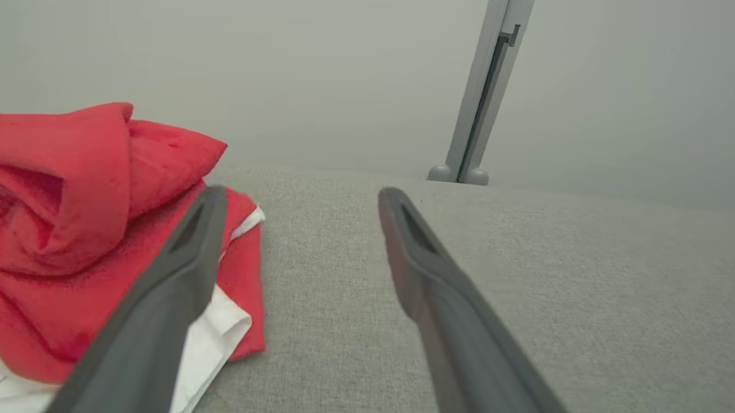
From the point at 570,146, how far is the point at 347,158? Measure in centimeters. 39.6
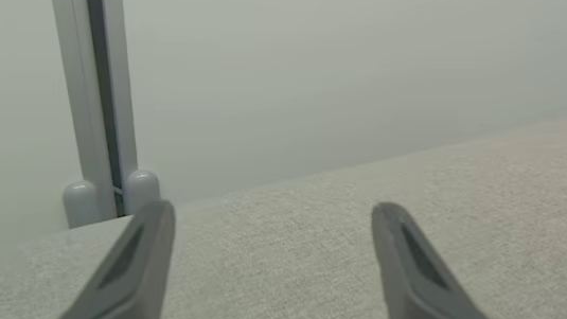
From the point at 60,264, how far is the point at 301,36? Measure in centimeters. 42.8
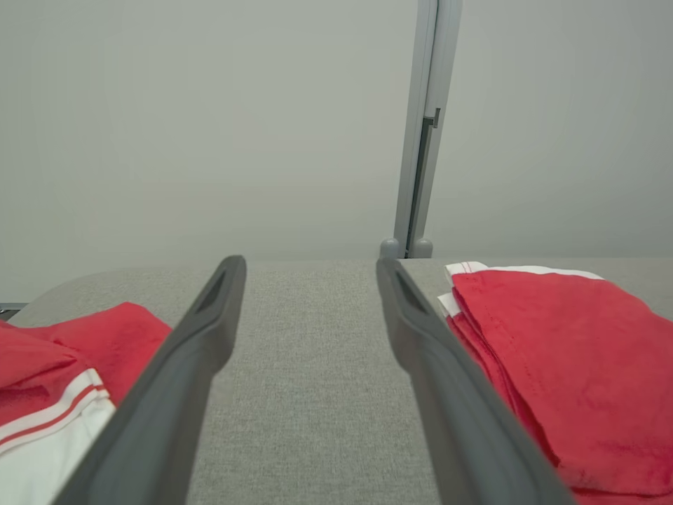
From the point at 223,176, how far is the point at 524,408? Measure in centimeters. 59.6
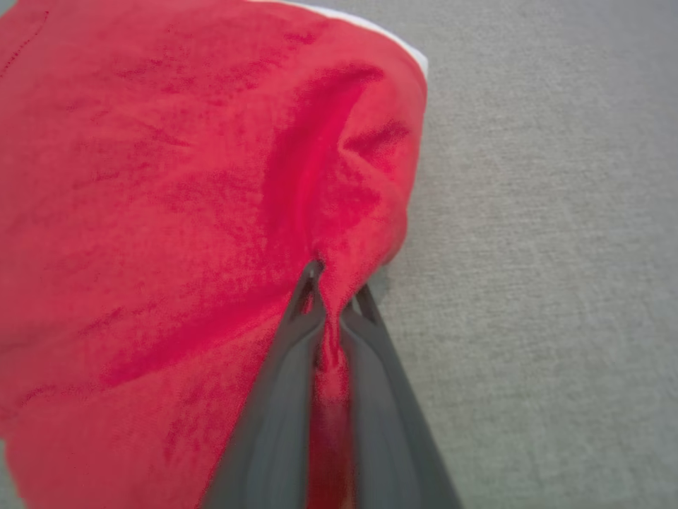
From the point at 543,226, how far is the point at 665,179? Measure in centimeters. 6.2
